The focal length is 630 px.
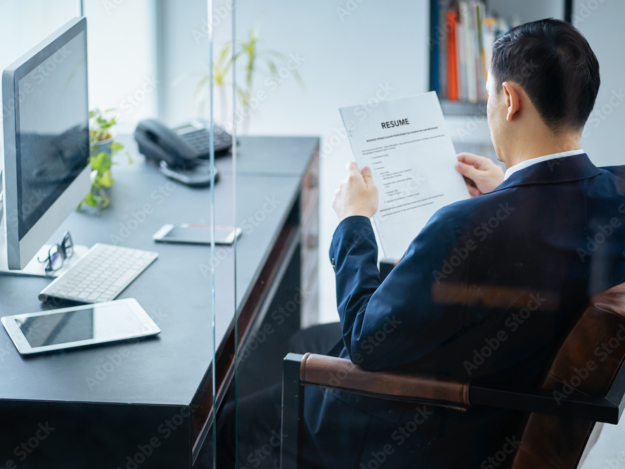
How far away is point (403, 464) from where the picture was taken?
104 centimetres

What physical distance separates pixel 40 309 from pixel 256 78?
60 centimetres

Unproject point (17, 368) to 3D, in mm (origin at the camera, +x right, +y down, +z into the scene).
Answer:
(-465, 211, 989)

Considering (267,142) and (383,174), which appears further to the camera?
(267,142)

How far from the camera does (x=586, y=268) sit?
3.08 feet

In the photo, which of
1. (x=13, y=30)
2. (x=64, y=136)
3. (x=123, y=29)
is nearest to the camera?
(x=64, y=136)

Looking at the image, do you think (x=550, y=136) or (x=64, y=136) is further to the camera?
(x=64, y=136)

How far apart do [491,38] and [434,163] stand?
9.0 inches

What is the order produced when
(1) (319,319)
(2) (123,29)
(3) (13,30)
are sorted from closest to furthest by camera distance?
(1) (319,319), (3) (13,30), (2) (123,29)

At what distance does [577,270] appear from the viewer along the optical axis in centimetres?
93

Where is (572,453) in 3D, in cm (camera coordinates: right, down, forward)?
(39, 33, 95)

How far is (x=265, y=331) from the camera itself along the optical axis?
1121 mm

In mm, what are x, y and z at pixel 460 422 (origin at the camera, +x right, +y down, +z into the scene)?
(234, 299, 1002)

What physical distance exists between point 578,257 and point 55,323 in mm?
882

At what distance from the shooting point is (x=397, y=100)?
108 cm

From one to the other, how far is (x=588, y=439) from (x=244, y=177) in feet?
4.40

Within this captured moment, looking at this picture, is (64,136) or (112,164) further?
(112,164)

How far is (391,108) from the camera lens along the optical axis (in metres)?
1.07

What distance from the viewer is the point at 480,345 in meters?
0.96

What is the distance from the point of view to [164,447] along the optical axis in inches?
35.8

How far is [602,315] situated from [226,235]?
903 mm

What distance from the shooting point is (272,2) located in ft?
3.61

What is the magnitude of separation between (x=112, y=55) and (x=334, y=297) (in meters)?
2.07
